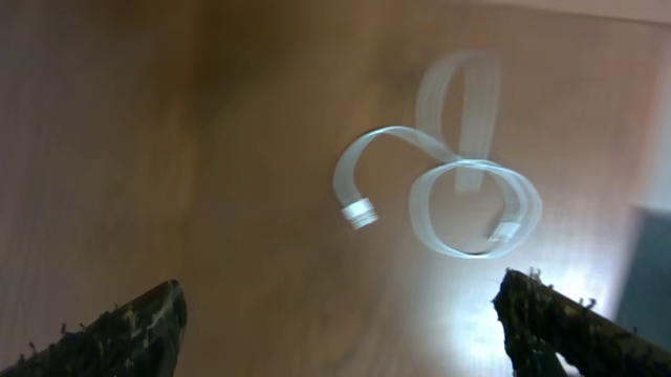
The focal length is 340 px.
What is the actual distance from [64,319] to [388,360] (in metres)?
0.393

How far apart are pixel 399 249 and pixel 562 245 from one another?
157mm

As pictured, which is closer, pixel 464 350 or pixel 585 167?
pixel 585 167

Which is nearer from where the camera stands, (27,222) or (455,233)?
(455,233)

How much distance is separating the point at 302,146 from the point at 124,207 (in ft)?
0.731

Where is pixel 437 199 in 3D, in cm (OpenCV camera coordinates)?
(10.6, 1.3, 34.3)

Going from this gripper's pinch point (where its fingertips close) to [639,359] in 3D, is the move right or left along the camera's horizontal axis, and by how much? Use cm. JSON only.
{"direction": "right", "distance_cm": 5.0}

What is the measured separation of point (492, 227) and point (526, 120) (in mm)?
109

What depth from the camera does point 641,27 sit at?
0.308 meters

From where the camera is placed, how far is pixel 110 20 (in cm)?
37.6

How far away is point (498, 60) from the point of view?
0.326m

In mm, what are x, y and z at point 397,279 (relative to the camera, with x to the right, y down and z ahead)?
(68, 96, 355)

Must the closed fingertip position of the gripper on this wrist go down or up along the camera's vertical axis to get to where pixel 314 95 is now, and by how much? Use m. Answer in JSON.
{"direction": "up", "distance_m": 0.129}

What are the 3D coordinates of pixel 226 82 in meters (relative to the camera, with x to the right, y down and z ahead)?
(-0.113, -0.112, 0.364)

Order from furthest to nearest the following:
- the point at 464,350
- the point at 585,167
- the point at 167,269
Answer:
the point at 167,269 > the point at 464,350 > the point at 585,167

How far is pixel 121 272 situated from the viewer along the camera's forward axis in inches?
15.68

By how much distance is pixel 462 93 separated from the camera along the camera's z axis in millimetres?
333

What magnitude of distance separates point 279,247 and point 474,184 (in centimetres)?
21.2

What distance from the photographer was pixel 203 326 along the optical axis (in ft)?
1.275

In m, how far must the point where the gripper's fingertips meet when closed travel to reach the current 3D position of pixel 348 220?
0.263

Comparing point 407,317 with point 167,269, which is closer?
point 407,317

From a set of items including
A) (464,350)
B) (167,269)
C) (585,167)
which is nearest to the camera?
(585,167)

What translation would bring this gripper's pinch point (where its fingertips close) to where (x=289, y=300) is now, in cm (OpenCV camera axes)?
(-4.6, 8.9, 27.7)

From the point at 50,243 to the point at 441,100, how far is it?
1.578 feet

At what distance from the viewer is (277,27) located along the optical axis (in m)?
0.352

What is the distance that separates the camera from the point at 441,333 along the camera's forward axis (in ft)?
1.158

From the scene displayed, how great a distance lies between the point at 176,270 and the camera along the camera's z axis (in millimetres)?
388
